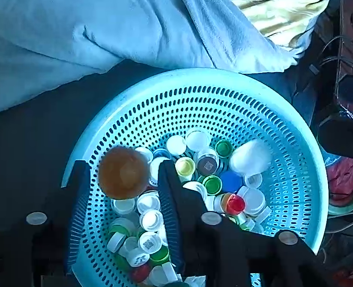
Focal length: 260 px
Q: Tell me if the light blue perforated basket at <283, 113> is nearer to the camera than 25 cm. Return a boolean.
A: False
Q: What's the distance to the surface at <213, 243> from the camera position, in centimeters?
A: 7.7 cm.
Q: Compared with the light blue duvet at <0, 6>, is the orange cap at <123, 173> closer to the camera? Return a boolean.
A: True
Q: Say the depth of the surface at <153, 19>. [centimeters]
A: 38.0 cm.
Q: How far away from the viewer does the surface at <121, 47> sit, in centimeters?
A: 36.7 cm.
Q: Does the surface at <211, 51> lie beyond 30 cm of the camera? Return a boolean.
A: True
